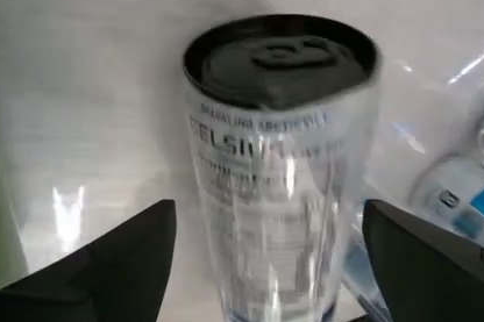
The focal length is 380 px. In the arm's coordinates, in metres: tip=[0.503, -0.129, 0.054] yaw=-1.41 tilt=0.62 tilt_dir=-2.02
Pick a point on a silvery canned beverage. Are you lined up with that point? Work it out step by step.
Silvery canned beverage: at (275, 145)
Going straight down, the gripper lands at: (267, 215)
Offset right in the picture ≈ -0.002 m
Offset up in the picture ≈ 0.028 m
Picture right, in the arm's axes = (cos(yaw), sin(yaw)) = (cos(-1.41), sin(-1.41)) = (0.160, -0.987)
Picture up, in the arm's axes = (-sin(yaw), cos(yaw)) = (0.987, 0.160)
Move = offset right × picture right + offset up × picture up = -0.002 × (0.160, -0.987) + 0.028 × (0.987, 0.160) = (0.027, 0.006) m
New position = tip + move = (0.503, -0.129) + (0.027, 0.006) = (0.530, -0.123) m
Length of the move = √(0.027² + 0.006²) = 0.028 m
Lined up (within 0.02 m)? 0.028 ≥ 0.02, so no
